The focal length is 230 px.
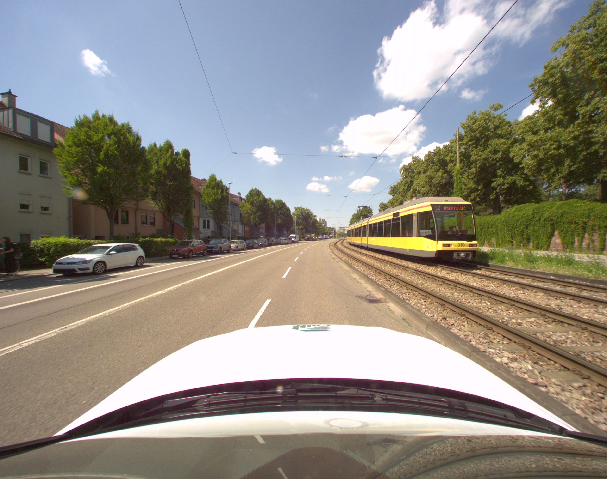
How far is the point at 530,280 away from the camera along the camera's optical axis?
7623mm

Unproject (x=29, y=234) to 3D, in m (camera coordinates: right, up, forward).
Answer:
(-20.26, 0.37, 17.67)

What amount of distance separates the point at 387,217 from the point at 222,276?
12344 millimetres

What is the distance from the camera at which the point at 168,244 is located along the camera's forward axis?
74.7 ft

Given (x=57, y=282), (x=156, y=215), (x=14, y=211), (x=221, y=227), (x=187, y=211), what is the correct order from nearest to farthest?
(x=57, y=282) → (x=14, y=211) → (x=187, y=211) → (x=156, y=215) → (x=221, y=227)

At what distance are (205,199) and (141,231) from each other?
9710 millimetres

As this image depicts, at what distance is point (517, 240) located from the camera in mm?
16672

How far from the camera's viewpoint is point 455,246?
9898 millimetres

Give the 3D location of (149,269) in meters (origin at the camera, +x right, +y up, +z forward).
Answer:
(-8.48, -1.61, 13.04)

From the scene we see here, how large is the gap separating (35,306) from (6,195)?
17.9 meters

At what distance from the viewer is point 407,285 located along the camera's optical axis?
6991 mm

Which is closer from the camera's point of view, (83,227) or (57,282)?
(57,282)

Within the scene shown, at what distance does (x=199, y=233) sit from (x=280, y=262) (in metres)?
21.6

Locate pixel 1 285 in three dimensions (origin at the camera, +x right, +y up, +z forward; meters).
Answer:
(-11.43, -1.72, 9.10)

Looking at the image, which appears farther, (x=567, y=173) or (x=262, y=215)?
(x=262, y=215)

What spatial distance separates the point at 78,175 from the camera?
626 inches

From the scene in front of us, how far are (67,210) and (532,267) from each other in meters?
30.6

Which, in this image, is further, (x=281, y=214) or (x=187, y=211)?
(x=281, y=214)

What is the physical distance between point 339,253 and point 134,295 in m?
15.6

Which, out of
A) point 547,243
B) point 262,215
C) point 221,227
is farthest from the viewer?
point 262,215

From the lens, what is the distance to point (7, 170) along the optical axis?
16362 mm

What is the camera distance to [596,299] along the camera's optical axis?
4.80 metres

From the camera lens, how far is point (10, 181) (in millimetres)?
16491
